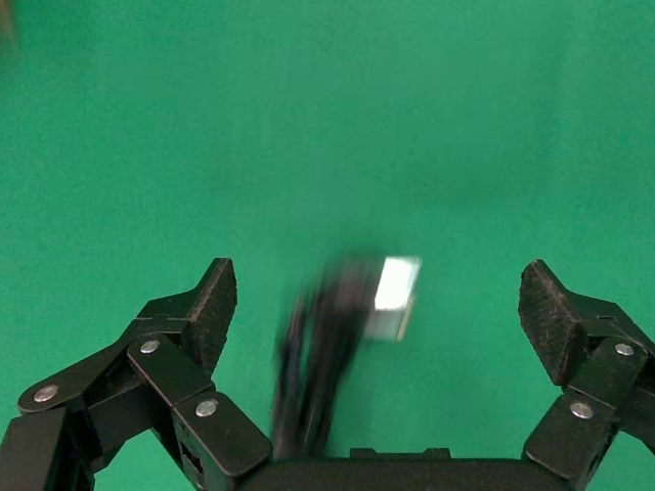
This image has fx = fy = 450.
Find the depth of the point at (535, 394).
A: 21.2 cm
B: 45.0 cm
A: 21.2 cm
Estimate the distance from the camera to the point at (346, 344).
A: 8.4 cm
B: 13.6 cm
C: 5.2 cm
D: 21.9 cm
D: 21.9 cm
In this image, is the point at (114, 226) over 10 cm away from the camera?
A: Yes
B: No
A: Yes
Length of the straight line joining the point at (237, 246) and the point at (535, 394)?
A: 16.3 cm
B: 31.4 cm
C: 8.5 cm
D: 60.6 cm
A: 16.3 cm
30 cm: is the point at (504, 293) farther than that from the camera?
A: Yes
B: No
B: No
Find the distance between the point at (384, 211) and the camera.
A: 20.6 cm
B: 44.0 cm
A: 20.6 cm
